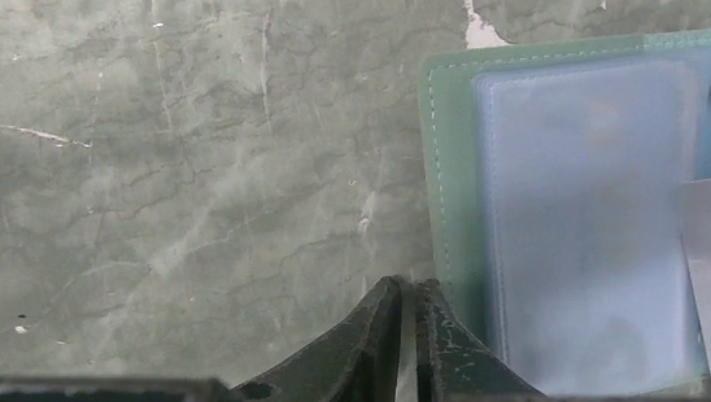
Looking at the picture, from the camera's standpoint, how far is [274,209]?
146mm

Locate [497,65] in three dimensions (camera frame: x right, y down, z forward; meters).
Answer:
(0.036, -0.034, 0.137)

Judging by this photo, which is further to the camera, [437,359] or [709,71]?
[709,71]

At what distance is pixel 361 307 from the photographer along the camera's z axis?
0.119m

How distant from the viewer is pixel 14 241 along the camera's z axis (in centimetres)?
14.7

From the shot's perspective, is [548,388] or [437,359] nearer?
[437,359]

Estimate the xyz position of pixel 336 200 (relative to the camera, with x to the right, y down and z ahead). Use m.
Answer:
(-0.004, 0.000, 0.145)

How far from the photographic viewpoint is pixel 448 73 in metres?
0.138

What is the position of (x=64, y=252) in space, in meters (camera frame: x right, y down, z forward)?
(-0.071, 0.013, 0.148)

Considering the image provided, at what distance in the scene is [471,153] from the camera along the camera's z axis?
0.141 m

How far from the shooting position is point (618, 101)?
0.133 m

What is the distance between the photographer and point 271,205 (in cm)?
14.6

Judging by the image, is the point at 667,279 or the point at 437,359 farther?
the point at 667,279

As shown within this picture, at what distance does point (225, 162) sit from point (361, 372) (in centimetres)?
7.5

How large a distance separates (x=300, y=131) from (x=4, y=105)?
0.066 meters

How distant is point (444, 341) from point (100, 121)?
0.097 m

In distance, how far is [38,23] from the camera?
135 mm

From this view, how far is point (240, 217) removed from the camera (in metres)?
0.146

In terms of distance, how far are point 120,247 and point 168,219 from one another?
14mm

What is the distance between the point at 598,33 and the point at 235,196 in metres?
0.100
